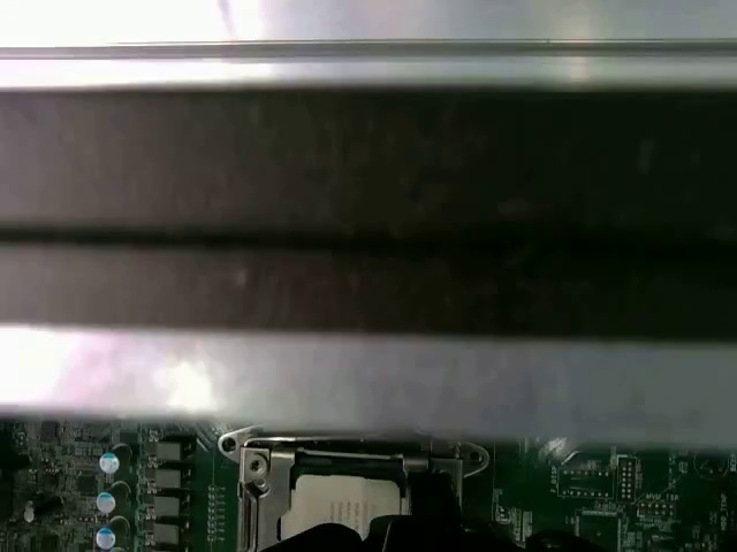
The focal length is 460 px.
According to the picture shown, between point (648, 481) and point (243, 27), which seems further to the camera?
point (243, 27)

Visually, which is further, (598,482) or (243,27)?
(243,27)

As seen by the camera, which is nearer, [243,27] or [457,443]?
[457,443]

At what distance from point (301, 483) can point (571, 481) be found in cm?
10.0

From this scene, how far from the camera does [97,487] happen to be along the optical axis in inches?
7.09

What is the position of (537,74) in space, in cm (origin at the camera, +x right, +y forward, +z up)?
(6.9, 18.7, 8.5)

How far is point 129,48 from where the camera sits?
0.199 meters

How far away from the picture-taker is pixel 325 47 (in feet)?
0.639

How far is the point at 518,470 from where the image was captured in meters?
0.169

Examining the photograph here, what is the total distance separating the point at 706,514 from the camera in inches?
6.47

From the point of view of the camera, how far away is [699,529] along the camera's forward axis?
0.540ft

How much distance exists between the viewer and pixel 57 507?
17.9 centimetres

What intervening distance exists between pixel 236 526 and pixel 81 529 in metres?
0.064

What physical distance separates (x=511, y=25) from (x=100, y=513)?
260 millimetres

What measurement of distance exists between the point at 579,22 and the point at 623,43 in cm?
2.0

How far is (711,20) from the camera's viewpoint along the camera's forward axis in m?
0.181

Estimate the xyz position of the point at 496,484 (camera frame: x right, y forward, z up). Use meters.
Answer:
(0.048, 0.169, -0.076)

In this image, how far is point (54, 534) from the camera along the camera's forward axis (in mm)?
181

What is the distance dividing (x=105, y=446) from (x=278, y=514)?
0.245ft

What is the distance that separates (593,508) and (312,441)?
0.107m

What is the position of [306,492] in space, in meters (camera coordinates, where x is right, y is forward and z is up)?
(-0.023, 0.167, -0.078)
